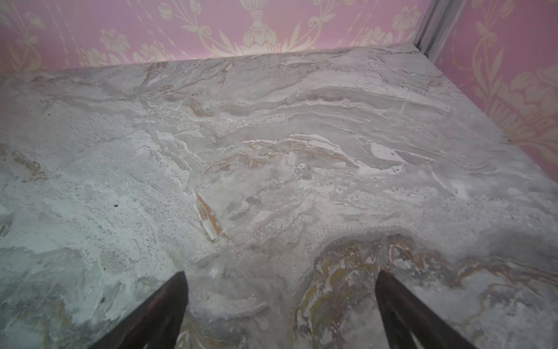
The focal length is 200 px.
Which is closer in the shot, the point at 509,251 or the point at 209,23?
the point at 509,251

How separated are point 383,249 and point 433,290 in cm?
3.6

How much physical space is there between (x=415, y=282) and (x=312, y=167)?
11.8 cm

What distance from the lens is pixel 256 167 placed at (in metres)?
0.207

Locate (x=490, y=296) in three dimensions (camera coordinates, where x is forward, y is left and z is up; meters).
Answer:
(0.132, -0.141, -0.080)

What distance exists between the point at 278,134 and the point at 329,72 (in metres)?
0.155

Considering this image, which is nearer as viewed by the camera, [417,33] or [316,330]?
[316,330]

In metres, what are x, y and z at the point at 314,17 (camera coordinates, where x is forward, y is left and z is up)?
(0.358, -0.062, 0.261)

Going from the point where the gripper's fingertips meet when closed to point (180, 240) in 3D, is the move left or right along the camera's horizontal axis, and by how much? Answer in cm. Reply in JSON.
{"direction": "left", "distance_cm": 8.4}

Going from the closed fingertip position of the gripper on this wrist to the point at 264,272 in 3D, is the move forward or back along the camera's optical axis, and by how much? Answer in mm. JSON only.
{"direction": "forward", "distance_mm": 53}

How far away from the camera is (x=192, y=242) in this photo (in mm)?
164

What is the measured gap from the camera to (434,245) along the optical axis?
6.01 inches

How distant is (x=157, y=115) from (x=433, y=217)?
335mm

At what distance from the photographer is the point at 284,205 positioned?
0.589 feet

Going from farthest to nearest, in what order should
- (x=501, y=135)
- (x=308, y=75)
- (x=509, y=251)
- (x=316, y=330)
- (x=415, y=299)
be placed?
1. (x=308, y=75)
2. (x=501, y=135)
3. (x=509, y=251)
4. (x=316, y=330)
5. (x=415, y=299)

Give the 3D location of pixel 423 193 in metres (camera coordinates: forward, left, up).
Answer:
(0.179, -0.130, -0.020)

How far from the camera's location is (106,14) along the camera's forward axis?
13.51 inches

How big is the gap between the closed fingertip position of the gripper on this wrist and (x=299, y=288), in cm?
5.6

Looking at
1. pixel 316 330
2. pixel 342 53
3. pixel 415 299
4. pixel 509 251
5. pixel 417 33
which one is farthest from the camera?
pixel 417 33

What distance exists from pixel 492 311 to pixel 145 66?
52.2 centimetres

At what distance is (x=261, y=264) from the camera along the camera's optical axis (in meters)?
0.150

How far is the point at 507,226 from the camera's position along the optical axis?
0.158 meters

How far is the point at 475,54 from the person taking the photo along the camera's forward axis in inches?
12.07

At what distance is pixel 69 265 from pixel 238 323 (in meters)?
0.146

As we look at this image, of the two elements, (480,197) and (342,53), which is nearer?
(480,197)

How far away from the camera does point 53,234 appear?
0.174 metres

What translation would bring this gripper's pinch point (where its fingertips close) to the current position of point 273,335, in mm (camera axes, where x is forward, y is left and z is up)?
(31, 4, -49)
